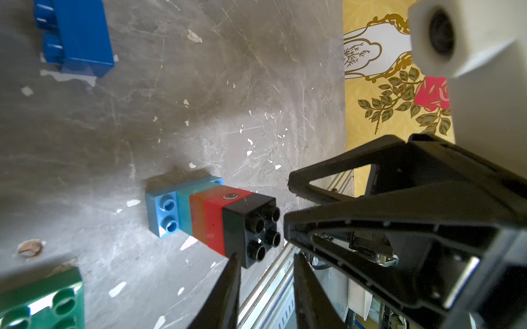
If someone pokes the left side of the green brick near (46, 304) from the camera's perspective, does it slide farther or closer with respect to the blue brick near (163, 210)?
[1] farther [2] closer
2
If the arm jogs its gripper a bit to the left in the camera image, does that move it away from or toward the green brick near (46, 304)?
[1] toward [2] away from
1
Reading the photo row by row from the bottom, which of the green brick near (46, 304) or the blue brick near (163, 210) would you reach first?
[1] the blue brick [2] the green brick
2
